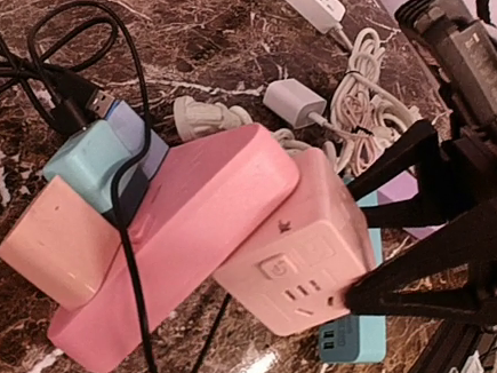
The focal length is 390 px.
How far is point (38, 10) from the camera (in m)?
0.25
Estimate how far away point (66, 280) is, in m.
0.14
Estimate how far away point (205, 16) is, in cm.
35.6
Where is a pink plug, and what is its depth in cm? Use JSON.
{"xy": [289, 274], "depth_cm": 16.4}
